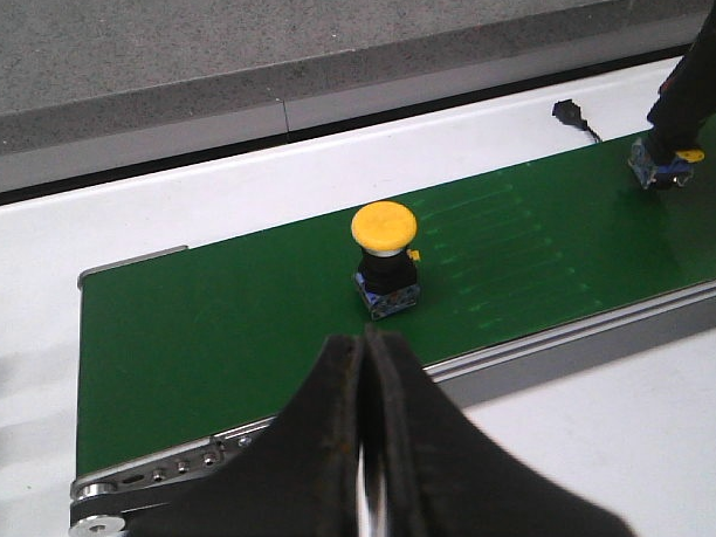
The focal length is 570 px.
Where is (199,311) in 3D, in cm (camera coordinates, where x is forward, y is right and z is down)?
(38.8, -10.6, 2.9)

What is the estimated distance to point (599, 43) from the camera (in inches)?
24.28

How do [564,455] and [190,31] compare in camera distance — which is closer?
[564,455]

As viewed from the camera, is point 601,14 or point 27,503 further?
point 601,14

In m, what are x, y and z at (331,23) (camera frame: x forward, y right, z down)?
(0.567, -0.026, -0.245)

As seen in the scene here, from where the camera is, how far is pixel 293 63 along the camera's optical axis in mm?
529

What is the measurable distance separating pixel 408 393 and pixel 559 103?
1.878 ft

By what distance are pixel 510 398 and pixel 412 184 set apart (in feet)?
0.753

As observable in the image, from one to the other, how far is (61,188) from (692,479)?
1.927 feet

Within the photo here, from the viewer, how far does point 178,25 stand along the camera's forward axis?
58.4 cm

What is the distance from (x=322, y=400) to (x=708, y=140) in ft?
1.592

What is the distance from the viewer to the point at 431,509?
0.206ft

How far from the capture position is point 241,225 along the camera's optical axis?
53.0 centimetres

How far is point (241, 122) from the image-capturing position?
1.881 feet

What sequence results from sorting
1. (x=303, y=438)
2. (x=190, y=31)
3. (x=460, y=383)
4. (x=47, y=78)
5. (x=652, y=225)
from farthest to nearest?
(x=190, y=31)
(x=47, y=78)
(x=652, y=225)
(x=460, y=383)
(x=303, y=438)

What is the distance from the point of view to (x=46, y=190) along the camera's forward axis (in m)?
0.575

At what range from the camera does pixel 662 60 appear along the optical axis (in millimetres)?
654
